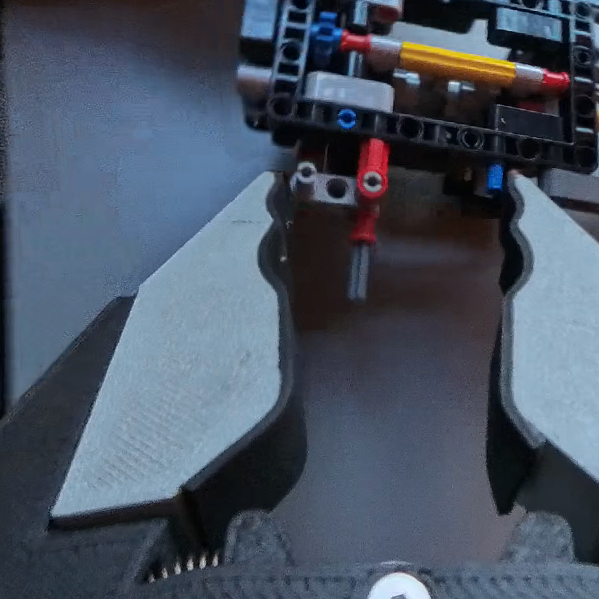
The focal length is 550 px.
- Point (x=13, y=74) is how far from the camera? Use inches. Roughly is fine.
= 8
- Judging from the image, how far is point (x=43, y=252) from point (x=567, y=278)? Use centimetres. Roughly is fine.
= 15
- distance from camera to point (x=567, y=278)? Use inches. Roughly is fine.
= 4
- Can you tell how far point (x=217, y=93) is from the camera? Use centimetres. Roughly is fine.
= 20
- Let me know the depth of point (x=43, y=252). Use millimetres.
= 181
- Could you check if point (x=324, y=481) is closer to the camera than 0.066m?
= nope
